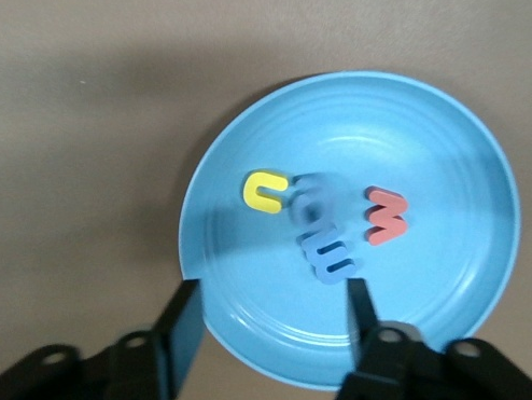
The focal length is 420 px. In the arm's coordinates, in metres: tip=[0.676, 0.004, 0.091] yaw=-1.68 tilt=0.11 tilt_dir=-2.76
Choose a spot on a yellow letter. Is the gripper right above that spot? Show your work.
Yellow letter: at (264, 191)
Spot straight below the gripper: (274, 214)
Error right in the image ≈ -0.006 m
Error up in the image ≈ 0.013 m
Image right, in the arm's axes = (cos(yaw), sin(yaw)) = (cos(-1.68), sin(-1.68)) = (-0.109, -0.994)
Image up, in the arm's axes = (-sin(yaw), cos(yaw)) = (0.994, -0.109)
Move = error right · image right + error up · image up = -0.006 · (-0.109, -0.994) + 0.013 · (0.994, -0.109) = (0.014, 0.005) m
New position = tip + move = (0.676, 0.004) + (0.014, 0.005) = (0.690, 0.009) m
Length of the move = √(0.014² + 0.005²) = 0.015 m
Lined up (within 0.02 m)? 0.015 < 0.02, so yes
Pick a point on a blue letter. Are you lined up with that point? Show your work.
Blue letter: at (331, 256)
Spot straight below the gripper: (274, 214)
Error right in the image ≈ 0.034 m
Error up in the image ≈ -0.028 m
Image right, in the arm's axes = (cos(yaw), sin(yaw)) = (cos(-1.68), sin(-1.68)) = (-0.109, -0.994)
Image up, in the arm's axes = (-sin(yaw), cos(yaw)) = (0.994, -0.109)
Move = error right · image right + error up · image up = 0.034 · (-0.109, -0.994) + (-0.028) · (0.994, -0.109) = (-0.032, -0.031) m
New position = tip + move = (0.676, 0.004) + (-0.032, -0.031) = (0.644, -0.027) m
Length of the move = √((-0.032)² + (-0.031)²) = 0.045 m
Lined up (within 0.02 m)? 0.045 ≥ 0.02, so no
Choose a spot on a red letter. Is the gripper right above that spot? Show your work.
Red letter: at (388, 216)
Spot straight below the gripper: (274, 214)
Error right in the image ≈ 0.069 m
Error up in the image ≈ -0.004 m
Image right, in the arm's axes = (cos(yaw), sin(yaw)) = (cos(-1.68), sin(-1.68)) = (-0.109, -0.994)
Image up, in the arm's axes = (-sin(yaw), cos(yaw)) = (0.994, -0.109)
Move = error right · image right + error up · image up = 0.069 · (-0.109, -0.994) + (-0.004) · (0.994, -0.109) = (-0.011, -0.068) m
New position = tip + move = (0.676, 0.004) + (-0.011, -0.068) = (0.665, -0.064) m
Length of the move = √((-0.011)² + (-0.068)²) = 0.069 m
Lined up (within 0.02 m)? 0.069 ≥ 0.02, so no
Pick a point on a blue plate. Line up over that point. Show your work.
Blue plate: at (439, 164)
Spot straight below the gripper: (274, 214)
Error right in the image ≈ 0.101 m
Error up in the image ≈ 0.027 m
Image right, in the arm's axes = (cos(yaw), sin(yaw)) = (cos(-1.68), sin(-1.68)) = (-0.109, -0.994)
Image up, in the arm's axes = (-sin(yaw), cos(yaw)) = (0.994, -0.109)
Move = error right · image right + error up · image up = 0.101 · (-0.109, -0.994) + 0.027 · (0.994, -0.109) = (0.016, -0.103) m
New position = tip + move = (0.676, 0.004) + (0.016, -0.103) = (0.692, -0.099) m
Length of the move = √(0.016² + (-0.103)²) = 0.104 m
Lined up before moving (within 0.02 m)? 0.104 ≥ 0.02, so no
